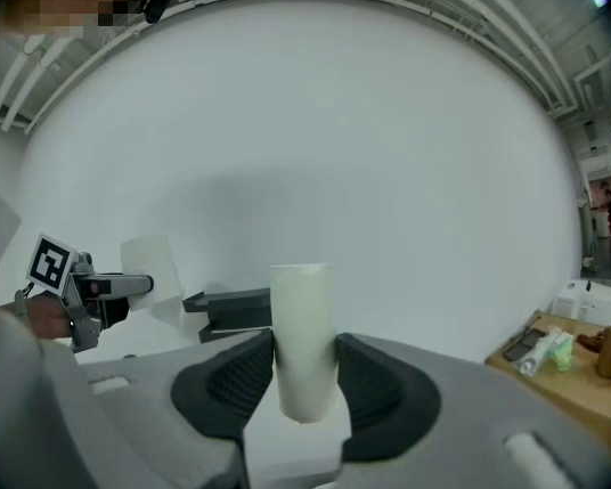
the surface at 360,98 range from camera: 15.9 inches
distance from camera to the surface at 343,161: 15.2 inches
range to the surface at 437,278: 15.7 inches
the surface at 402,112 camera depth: 16.3 inches
